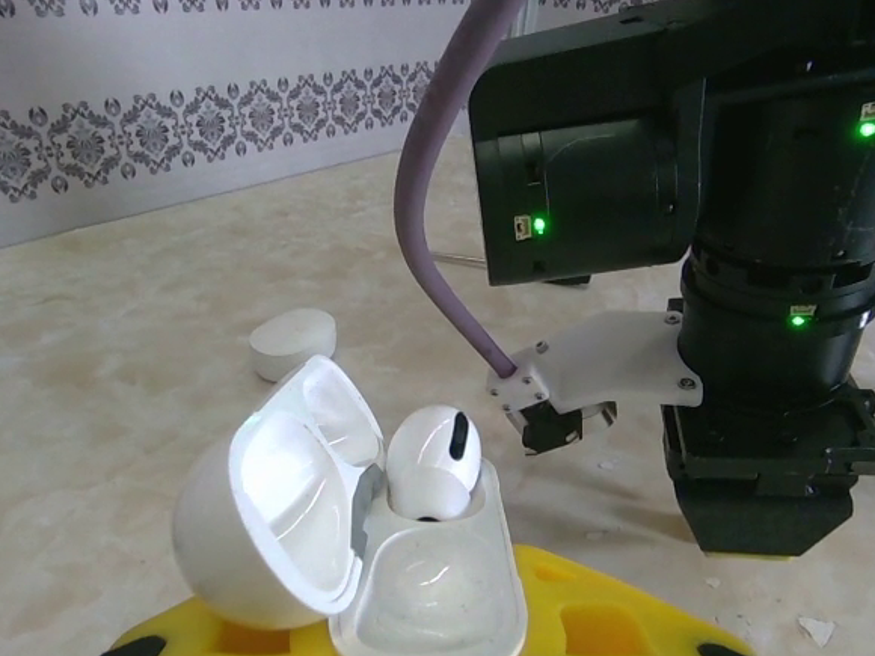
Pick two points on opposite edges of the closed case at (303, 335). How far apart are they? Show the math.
Real size ~ 5.8 cm
Edges: (252, 360), (334, 321)
Size in the image = sqrt((334 - 252)**2 + (360 - 321)**2) = 91 px
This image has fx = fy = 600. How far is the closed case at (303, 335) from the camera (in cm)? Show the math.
Distance from the camera = focal length * real size / size in the image = 600 * 5.8 / 91 = 38.2 cm
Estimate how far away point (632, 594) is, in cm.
7.3
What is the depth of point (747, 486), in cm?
21.8
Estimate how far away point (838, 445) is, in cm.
19.0
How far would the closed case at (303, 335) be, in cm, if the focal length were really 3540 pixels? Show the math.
Distance from the camera = focal length * real size / size in the image = 3540 * 5.8 / 91 = 225.6 cm
